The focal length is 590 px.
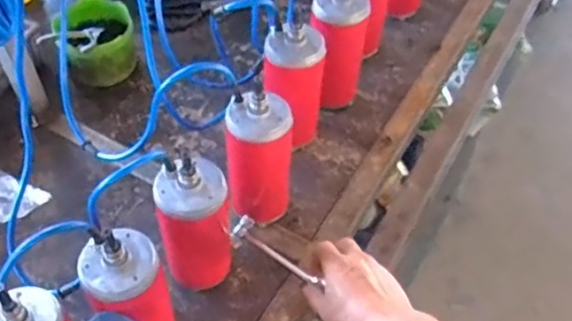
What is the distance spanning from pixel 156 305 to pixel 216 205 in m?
0.153

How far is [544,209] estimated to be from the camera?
1.617 metres

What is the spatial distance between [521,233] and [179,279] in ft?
3.859

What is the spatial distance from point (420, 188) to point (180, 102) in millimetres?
382

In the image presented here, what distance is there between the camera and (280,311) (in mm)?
694

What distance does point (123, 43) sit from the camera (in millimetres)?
851

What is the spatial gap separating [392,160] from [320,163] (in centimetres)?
10.1

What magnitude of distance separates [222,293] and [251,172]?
5.95 inches

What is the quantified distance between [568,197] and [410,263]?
0.501 m

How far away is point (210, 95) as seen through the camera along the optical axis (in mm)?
894

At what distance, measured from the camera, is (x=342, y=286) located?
0.581 m

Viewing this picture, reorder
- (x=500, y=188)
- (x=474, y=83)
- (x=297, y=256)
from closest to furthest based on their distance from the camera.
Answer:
(x=297, y=256) → (x=474, y=83) → (x=500, y=188)

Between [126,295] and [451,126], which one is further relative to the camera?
[451,126]

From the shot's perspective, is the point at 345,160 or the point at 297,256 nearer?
the point at 297,256

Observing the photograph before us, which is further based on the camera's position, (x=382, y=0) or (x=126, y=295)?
(x=382, y=0)

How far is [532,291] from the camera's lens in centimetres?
152.2

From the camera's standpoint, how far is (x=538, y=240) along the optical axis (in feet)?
5.182

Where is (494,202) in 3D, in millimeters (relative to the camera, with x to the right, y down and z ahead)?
(575, 120, 1660)

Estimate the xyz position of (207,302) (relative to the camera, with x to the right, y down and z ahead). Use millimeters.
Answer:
(-94, 171, 692)

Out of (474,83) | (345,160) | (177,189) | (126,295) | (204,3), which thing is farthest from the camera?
(204,3)

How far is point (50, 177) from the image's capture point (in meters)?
0.803

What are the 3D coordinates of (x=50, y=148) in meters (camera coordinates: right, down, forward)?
(-0.346, -0.018, 0.847)

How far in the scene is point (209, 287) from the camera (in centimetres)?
69.6
